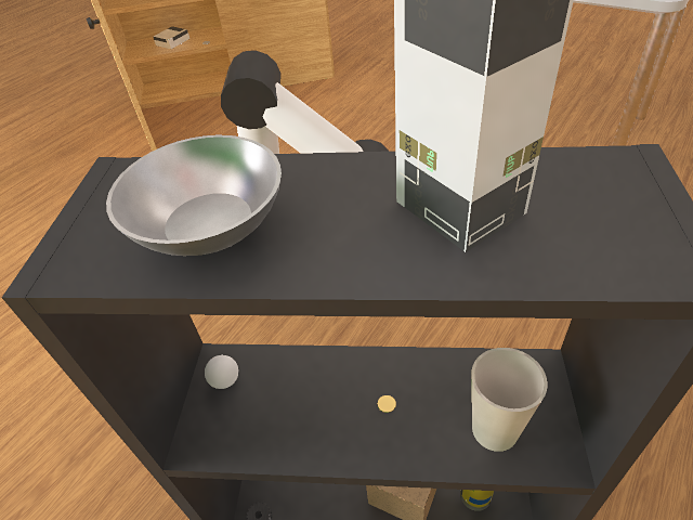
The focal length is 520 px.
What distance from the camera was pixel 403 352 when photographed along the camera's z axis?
25.74 inches

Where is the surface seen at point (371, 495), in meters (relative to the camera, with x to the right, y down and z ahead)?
(0.038, 0.349, 0.778)

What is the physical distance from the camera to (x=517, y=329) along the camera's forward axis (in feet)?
3.399

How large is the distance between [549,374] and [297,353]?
0.306m

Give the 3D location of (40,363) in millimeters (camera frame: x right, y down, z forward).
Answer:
(-624, 211, 1070)

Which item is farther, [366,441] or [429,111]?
[366,441]

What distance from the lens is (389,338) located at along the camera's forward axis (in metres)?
1.045

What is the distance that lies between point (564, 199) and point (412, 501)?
513 millimetres

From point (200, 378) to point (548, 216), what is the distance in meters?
0.460

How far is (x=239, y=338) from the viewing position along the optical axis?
42.29 inches

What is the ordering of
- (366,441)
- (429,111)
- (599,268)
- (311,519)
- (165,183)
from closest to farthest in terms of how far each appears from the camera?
(429,111)
(599,268)
(165,183)
(366,441)
(311,519)

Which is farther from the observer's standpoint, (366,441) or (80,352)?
(366,441)

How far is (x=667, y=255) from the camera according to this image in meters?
0.346

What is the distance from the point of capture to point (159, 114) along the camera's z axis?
5.741 ft

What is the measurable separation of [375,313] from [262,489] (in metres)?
0.612

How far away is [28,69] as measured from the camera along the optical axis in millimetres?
2082

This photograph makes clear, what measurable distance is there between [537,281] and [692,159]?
131.4 cm

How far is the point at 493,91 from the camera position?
280 millimetres

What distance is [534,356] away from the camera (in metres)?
0.635

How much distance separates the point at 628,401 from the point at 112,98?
1.902 metres

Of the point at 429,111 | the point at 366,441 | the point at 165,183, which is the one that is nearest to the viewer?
the point at 429,111

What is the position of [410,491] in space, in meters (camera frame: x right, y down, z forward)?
(0.091, 0.325, 0.738)
